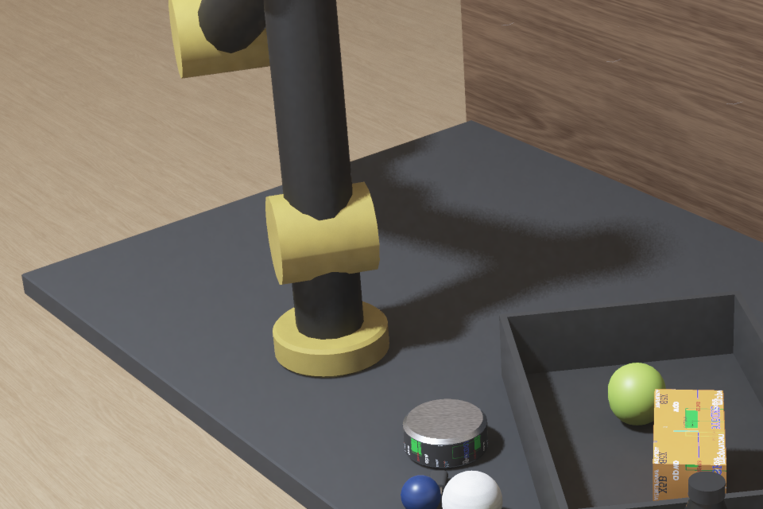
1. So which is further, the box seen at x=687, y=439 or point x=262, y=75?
point x=262, y=75
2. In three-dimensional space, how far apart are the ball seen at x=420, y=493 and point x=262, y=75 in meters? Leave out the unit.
3.27
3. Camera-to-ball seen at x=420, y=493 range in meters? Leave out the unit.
1.67
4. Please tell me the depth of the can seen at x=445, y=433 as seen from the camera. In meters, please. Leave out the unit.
1.76
